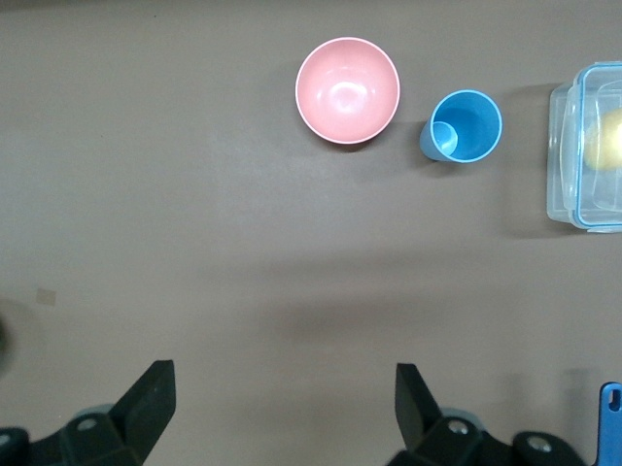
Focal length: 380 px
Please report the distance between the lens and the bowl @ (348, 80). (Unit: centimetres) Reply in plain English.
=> From where the picture was taken, the bowl @ (348, 80) is about 52.2 cm away.
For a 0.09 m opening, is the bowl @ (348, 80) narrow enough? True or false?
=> false
